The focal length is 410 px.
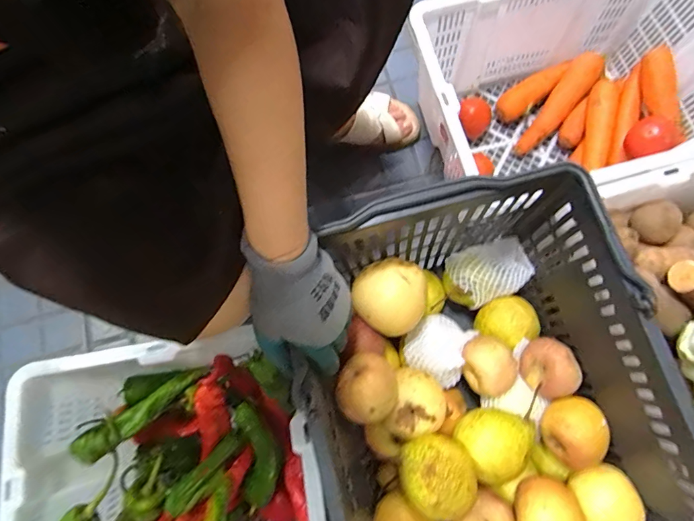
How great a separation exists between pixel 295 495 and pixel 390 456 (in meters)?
0.117

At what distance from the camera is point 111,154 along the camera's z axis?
343 millimetres

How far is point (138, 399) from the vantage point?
20.87 inches

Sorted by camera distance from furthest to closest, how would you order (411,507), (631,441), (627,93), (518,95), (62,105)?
1. (518,95)
2. (627,93)
3. (631,441)
4. (411,507)
5. (62,105)

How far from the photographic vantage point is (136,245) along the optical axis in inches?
13.89

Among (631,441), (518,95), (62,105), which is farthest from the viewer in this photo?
(518,95)

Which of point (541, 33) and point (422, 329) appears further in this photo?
point (541, 33)

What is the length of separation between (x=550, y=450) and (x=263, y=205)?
42.4 cm

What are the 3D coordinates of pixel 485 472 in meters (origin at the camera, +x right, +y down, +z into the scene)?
(0.144, 0.219, 0.432)

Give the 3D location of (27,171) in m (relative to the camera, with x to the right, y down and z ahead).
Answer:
(-0.240, -0.068, 0.323)

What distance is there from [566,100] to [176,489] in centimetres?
75.6

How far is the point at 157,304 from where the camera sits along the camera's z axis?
0.356 metres

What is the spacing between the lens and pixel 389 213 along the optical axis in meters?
0.391

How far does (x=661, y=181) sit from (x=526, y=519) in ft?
1.296

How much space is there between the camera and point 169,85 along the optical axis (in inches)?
13.52

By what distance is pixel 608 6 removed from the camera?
1.874 feet

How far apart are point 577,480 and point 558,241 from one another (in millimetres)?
259

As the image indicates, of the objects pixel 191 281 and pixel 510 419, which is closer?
pixel 191 281

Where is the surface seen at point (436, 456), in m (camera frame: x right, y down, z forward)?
(0.089, 0.193, 0.414)

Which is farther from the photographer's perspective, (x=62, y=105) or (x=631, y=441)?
(x=631, y=441)

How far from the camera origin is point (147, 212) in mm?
355

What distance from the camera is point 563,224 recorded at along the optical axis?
42.9 centimetres

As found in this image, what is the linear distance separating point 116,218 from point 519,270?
0.454m
